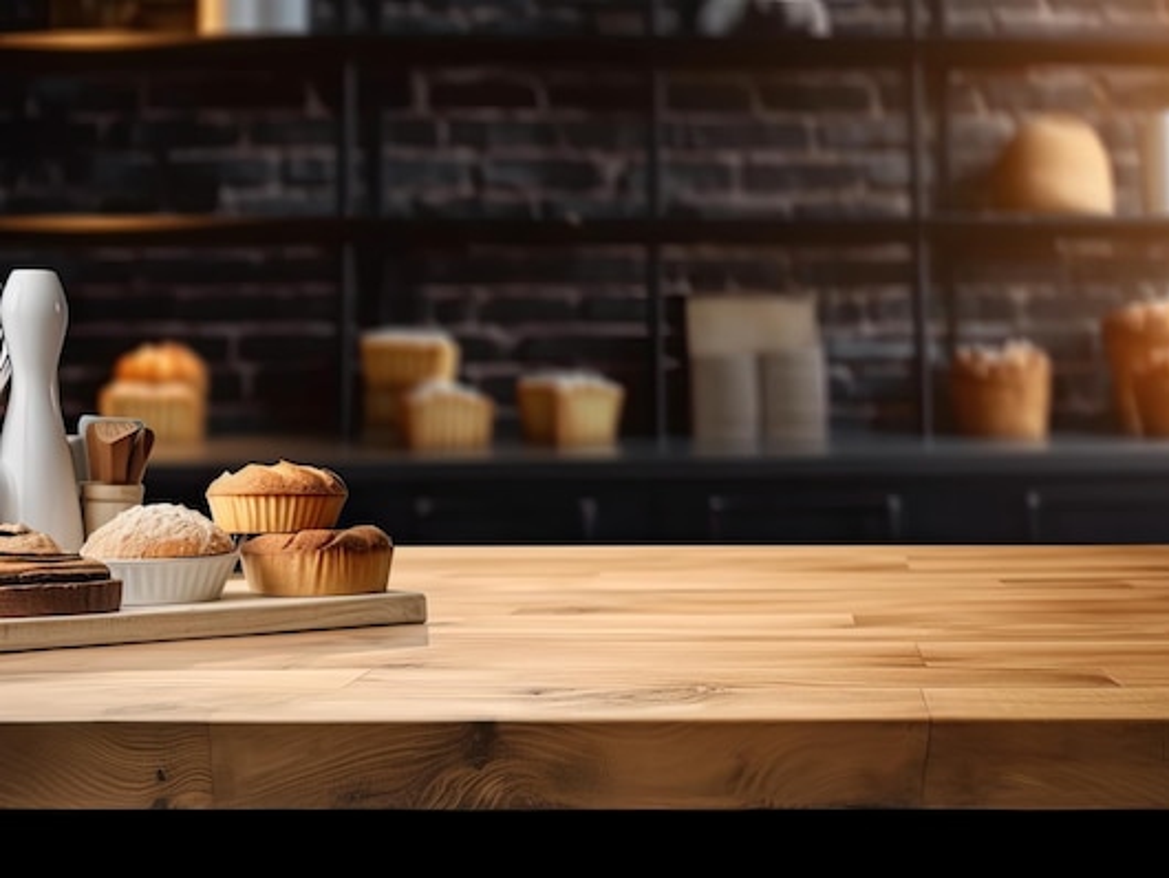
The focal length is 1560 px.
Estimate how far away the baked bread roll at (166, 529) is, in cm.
104.5
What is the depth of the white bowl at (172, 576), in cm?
103.5
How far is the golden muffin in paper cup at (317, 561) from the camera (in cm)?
106.8
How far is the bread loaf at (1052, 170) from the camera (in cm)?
350.8
